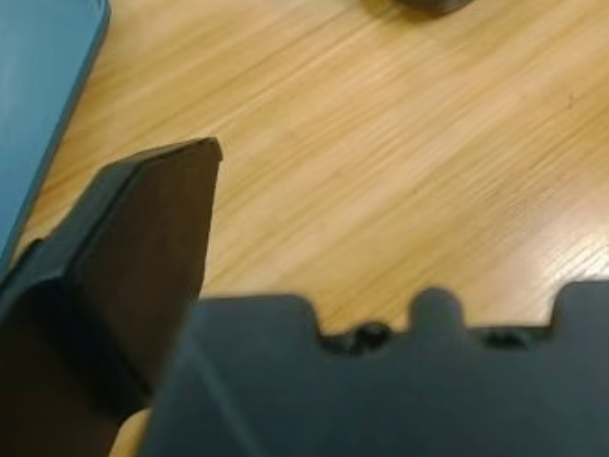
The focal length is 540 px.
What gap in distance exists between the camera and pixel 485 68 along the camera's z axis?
29.2cm

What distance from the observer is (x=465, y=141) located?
28.1cm

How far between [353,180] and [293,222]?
0.04 m

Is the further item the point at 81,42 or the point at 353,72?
the point at 81,42

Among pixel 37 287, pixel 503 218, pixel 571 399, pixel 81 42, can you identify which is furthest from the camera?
pixel 81 42

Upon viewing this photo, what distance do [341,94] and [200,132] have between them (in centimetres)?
7.7

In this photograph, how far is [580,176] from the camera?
10.51 inches

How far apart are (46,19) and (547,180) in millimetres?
294

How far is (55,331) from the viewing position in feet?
0.28

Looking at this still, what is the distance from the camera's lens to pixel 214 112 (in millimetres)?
306

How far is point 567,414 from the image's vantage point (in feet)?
0.14

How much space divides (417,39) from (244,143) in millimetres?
115

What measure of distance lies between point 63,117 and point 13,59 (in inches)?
2.17

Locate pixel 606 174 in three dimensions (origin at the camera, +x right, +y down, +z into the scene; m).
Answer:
(0.160, -0.028, 0.265)

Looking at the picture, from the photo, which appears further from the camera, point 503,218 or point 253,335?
point 503,218

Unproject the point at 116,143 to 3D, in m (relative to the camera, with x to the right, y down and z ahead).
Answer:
(-0.096, -0.045, 0.308)

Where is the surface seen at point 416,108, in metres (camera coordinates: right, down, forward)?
(0.060, -0.066, 0.291)

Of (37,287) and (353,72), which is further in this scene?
(353,72)

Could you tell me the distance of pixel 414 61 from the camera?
0.30m

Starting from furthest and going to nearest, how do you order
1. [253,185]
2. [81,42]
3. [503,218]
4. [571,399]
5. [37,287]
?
1. [81,42]
2. [253,185]
3. [503,218]
4. [37,287]
5. [571,399]

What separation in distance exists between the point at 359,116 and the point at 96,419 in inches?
8.96

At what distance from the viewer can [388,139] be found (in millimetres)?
288

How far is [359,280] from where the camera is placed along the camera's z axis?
0.27 metres
